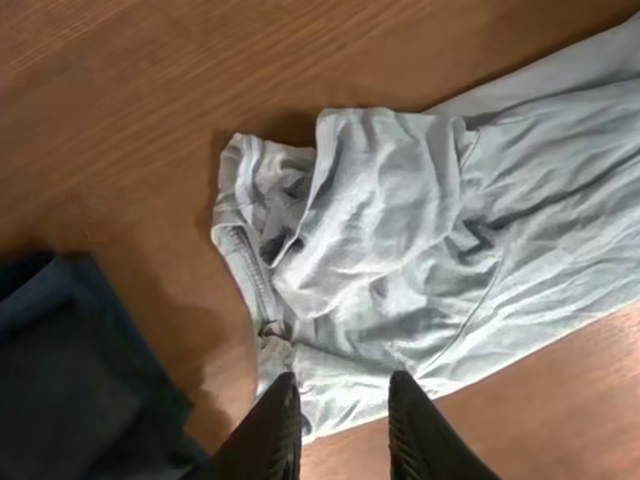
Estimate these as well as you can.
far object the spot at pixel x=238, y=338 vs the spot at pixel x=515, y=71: The spot at pixel x=238, y=338.
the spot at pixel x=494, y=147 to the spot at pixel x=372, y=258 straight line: 12 centimeters.
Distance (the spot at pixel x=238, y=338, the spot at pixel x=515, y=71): 29 centimeters.
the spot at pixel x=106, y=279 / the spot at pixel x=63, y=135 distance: 11 centimeters.
